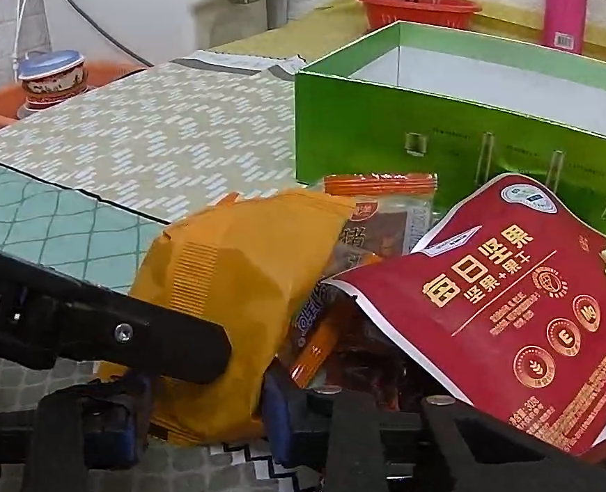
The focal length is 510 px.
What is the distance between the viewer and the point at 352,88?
0.26 metres

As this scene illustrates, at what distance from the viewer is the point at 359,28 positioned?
735mm

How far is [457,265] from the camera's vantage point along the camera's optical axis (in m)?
0.17

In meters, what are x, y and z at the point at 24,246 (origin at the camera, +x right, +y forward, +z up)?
(-0.148, 0.251, -0.001)

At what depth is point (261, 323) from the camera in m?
0.14

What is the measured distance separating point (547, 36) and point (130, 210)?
0.63m

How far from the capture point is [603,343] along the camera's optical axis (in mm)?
159

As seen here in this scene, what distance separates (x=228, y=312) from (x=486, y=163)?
168mm

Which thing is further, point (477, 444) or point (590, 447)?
point (590, 447)

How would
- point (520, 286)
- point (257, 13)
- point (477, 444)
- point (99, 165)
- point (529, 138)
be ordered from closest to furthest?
point (477, 444) → point (520, 286) → point (529, 138) → point (99, 165) → point (257, 13)

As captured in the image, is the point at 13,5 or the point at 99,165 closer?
the point at 99,165

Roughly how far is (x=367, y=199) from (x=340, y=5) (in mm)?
693

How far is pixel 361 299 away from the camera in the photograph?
0.547ft

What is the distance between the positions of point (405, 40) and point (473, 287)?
1.074ft

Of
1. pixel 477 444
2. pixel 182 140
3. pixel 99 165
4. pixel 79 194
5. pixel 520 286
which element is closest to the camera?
pixel 477 444

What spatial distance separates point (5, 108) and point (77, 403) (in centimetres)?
83.2

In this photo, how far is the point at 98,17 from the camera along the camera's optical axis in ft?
2.65

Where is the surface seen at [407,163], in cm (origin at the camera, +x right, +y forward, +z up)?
(5.7, 27.1, 4.3)

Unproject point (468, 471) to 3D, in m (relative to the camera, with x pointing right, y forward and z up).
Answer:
(0.025, 0.067, -0.032)

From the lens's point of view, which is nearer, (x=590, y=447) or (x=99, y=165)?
(x=590, y=447)

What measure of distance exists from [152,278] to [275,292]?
37 millimetres

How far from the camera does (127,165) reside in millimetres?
332

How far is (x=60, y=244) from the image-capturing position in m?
0.25
